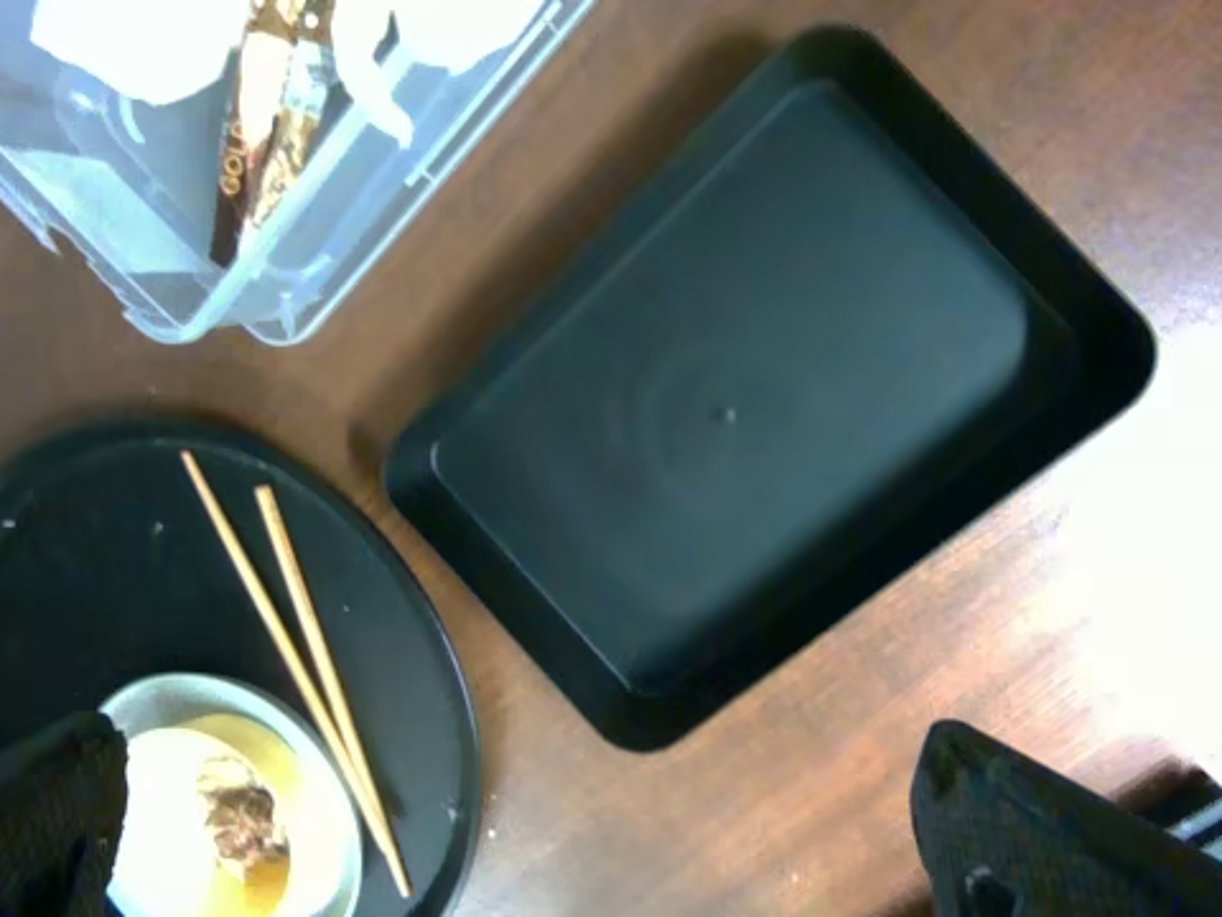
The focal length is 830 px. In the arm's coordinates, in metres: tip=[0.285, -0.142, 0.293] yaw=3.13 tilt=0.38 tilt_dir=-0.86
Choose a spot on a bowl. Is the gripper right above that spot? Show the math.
Bowl: pixel (207, 704)
Spot straight below the gripper: (682, 439)
Error right in the picture ≈ -0.248 m
Error up in the picture ≈ -0.154 m
Picture right, in the arm's axes = (cos(yaw), sin(yaw)) = (cos(3.13), sin(3.13)) = (-1.000, 0.012)
Picture up, in the arm's axes = (-sin(yaw), cos(yaw)) = (-0.012, -1.000)
Move = error right * picture right + error up * picture up = -0.248 * (-1.000, 0.012) + (-0.154) * (-0.012, -1.000) = (0.250, 0.151) m
Target = tip + move = (0.285, -0.142) + (0.250, 0.151) = (0.535, 0.009) m
Distance to move = sqrt(0.250^2 + 0.151^2) = 0.292 m
Lined up (within 0.02 m)? 0.292 >= 0.02, so no
